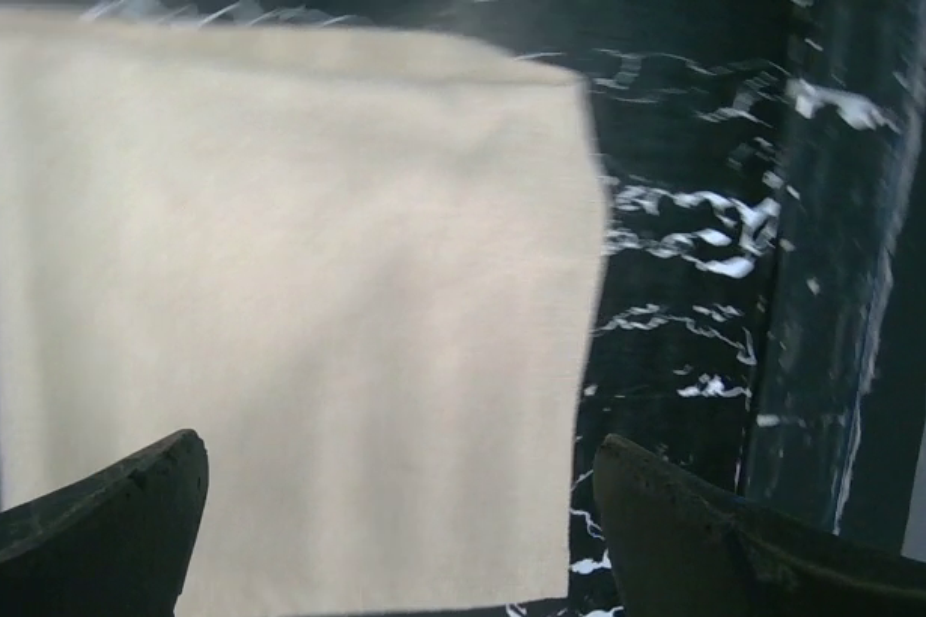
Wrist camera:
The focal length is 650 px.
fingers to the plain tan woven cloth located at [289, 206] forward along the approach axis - 14.1 cm
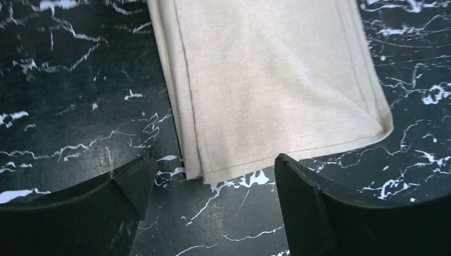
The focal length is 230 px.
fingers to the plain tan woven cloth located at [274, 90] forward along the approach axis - 11.1 cm
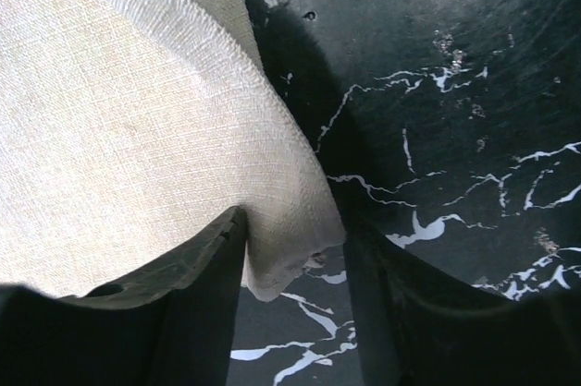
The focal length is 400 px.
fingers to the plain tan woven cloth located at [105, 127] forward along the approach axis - 2.3 cm
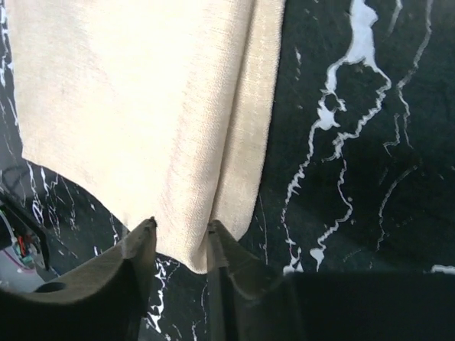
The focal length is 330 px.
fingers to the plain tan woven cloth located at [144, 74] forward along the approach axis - 9.3 cm
